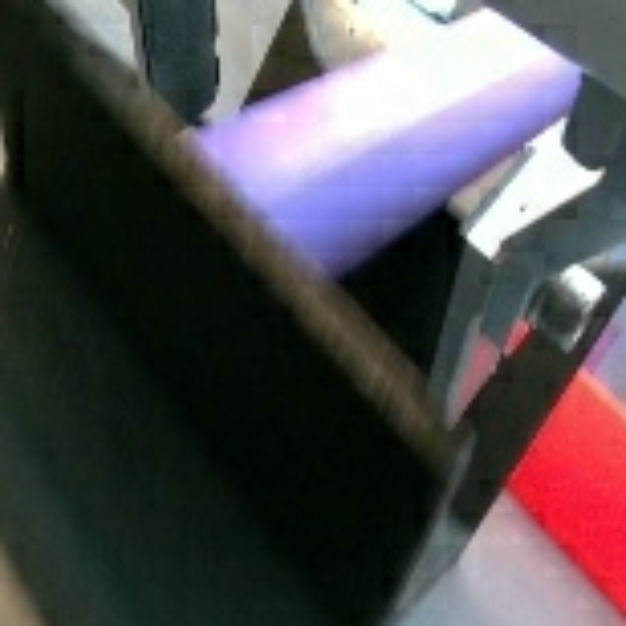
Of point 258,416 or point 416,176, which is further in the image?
point 416,176

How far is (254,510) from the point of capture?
0.378 feet

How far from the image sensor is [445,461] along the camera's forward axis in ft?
0.256

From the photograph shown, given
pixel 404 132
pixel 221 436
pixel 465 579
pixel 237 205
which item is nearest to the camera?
pixel 237 205

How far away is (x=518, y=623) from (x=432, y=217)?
8.6 centimetres

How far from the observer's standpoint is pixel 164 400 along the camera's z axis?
12.5cm

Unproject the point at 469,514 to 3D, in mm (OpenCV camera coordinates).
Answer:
(42, 41, 173)

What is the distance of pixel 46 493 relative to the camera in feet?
0.273

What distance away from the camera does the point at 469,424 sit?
173 millimetres

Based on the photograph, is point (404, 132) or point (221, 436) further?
point (404, 132)

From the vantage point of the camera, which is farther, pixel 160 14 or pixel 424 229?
pixel 424 229

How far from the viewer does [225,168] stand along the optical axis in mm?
120

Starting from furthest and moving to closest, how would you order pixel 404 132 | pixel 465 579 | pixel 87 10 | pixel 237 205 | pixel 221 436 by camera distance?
pixel 87 10, pixel 465 579, pixel 404 132, pixel 221 436, pixel 237 205

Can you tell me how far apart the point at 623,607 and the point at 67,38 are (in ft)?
0.850

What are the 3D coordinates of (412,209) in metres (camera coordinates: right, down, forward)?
(0.022, -0.017, 0.146)

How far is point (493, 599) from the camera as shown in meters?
0.173

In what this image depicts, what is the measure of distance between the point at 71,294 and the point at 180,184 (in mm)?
47

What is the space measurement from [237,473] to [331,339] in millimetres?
40

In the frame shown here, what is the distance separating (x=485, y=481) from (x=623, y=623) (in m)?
0.124

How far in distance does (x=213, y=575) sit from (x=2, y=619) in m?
0.036

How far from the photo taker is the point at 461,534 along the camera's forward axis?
0.167m

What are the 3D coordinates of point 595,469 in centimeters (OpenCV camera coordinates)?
(11.8, 4.9, 27.0)

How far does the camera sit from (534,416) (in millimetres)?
167
